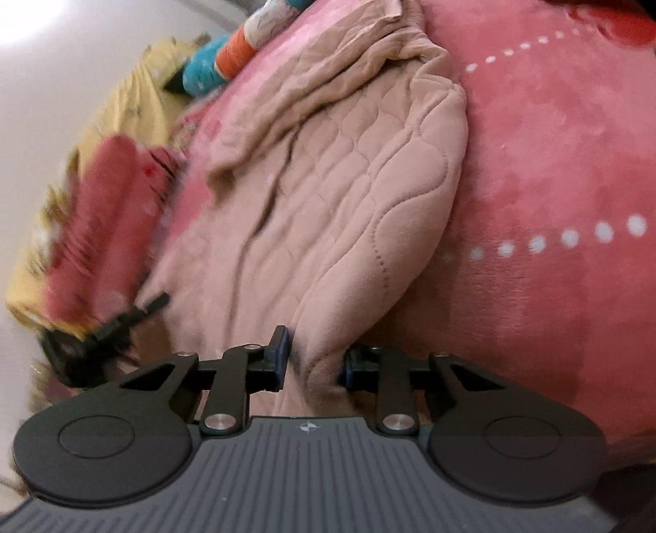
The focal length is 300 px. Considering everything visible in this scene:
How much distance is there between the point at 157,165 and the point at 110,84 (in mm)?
1165

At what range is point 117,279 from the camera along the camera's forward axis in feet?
2.221

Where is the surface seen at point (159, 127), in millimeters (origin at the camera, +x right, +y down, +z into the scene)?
(-727, -632, 1199)

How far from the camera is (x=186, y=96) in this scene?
1.321 metres

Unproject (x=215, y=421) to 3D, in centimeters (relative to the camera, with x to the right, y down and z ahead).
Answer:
(-2.1, 3.5, 5.7)

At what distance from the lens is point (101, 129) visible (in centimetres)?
106.5

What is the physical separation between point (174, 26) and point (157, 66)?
647mm

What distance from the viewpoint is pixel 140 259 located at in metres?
0.718

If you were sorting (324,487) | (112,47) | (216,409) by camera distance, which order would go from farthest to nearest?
(112,47) → (216,409) → (324,487)

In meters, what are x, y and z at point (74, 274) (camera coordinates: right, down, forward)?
(-0.625, 0.035, 0.611)

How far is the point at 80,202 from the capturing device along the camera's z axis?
1.977ft

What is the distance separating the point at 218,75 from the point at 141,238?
784mm

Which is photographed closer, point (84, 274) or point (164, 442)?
point (164, 442)

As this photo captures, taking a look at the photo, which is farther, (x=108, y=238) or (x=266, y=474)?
(x=108, y=238)

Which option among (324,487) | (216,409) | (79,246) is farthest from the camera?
(79,246)

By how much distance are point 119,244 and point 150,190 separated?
0.562ft

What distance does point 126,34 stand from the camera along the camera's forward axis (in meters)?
1.271

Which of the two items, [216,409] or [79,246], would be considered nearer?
[216,409]

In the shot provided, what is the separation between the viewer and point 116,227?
0.669m

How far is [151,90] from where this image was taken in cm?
118.8

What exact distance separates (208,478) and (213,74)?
135.6 centimetres

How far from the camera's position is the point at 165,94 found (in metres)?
1.256

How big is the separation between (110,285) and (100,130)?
91.2cm
